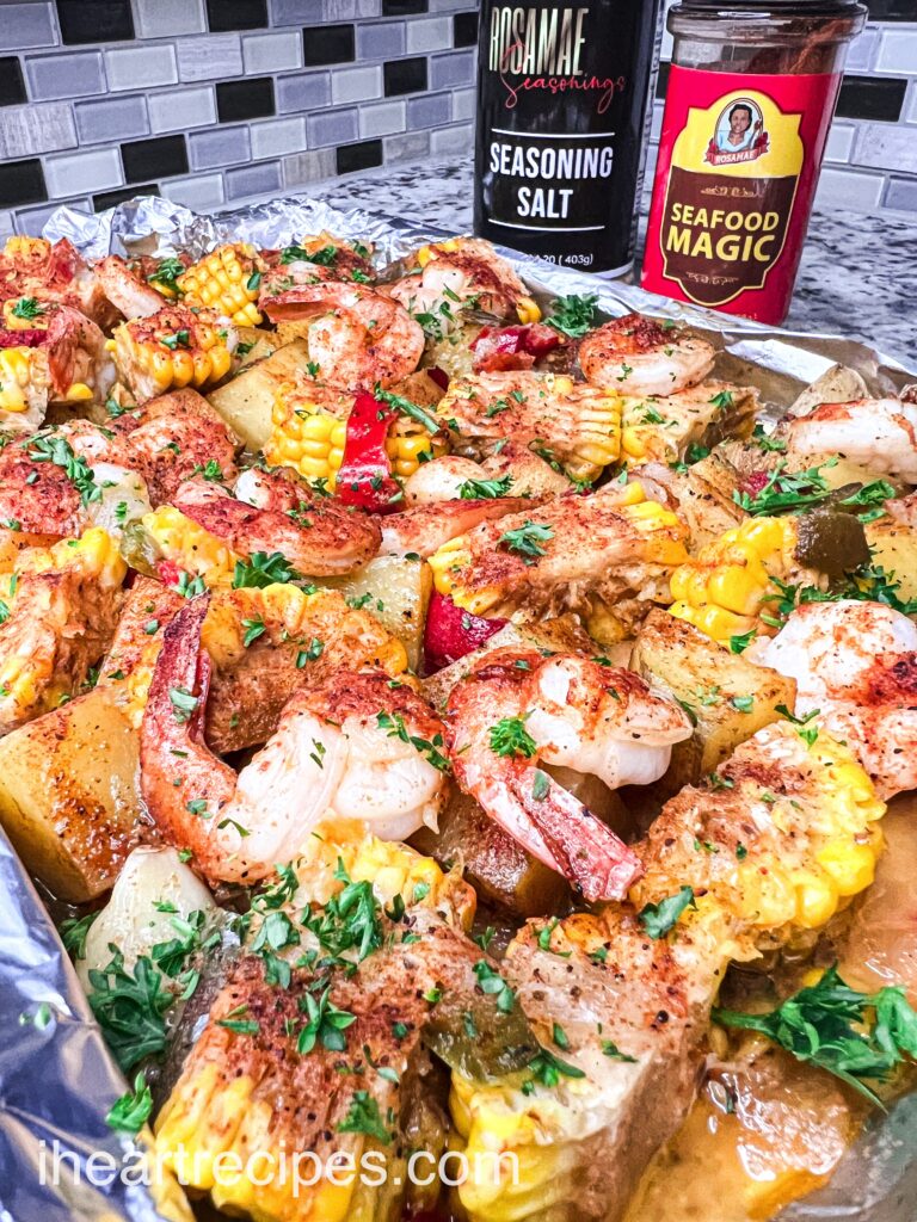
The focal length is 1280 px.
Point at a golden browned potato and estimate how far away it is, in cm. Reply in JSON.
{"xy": [707, 692], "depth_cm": 26.1}
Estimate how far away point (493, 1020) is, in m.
0.203
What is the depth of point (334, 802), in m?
0.234
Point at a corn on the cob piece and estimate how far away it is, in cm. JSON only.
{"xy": [562, 551], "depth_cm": 28.9}
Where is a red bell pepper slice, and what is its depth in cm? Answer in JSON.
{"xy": [368, 458], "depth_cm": 33.5}
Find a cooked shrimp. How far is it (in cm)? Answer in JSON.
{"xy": [295, 766], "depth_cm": 23.3}
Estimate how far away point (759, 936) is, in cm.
22.4
